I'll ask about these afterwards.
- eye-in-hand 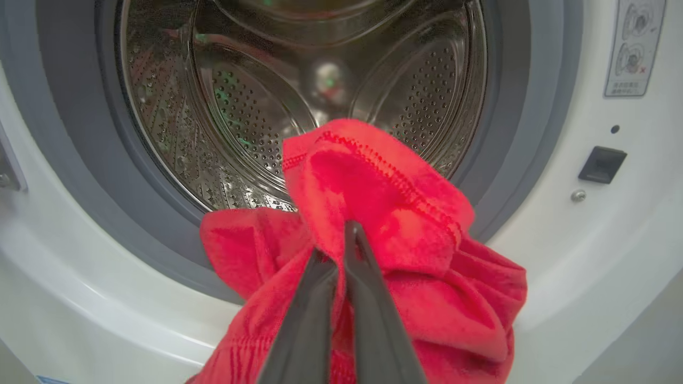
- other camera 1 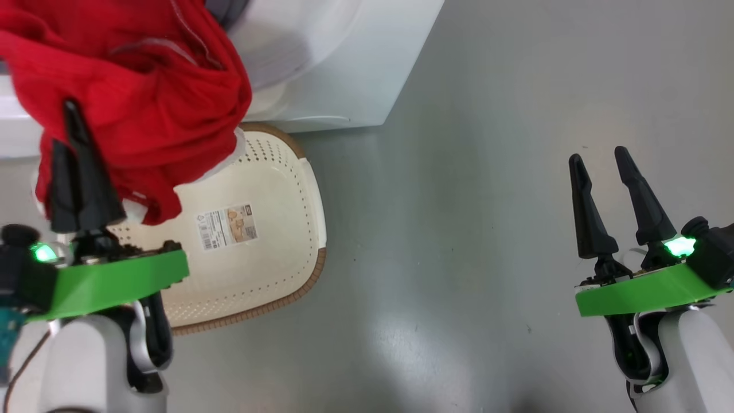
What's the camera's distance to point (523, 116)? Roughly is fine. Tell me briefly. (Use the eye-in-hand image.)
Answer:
Depth: 134 millimeters.
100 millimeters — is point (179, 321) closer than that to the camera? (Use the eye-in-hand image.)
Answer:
No.
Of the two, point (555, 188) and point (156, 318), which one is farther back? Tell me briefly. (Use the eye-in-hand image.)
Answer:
Point (156, 318).
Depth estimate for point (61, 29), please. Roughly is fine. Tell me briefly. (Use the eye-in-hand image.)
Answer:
Roughly 151 millimeters.
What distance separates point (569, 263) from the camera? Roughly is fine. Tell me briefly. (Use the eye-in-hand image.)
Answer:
Somewhere near 166 millimeters.
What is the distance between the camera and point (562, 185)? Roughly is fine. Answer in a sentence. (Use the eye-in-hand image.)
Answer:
The depth is 151 millimeters.
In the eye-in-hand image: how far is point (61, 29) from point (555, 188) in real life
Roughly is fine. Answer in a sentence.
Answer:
It comes to 316 millimeters.
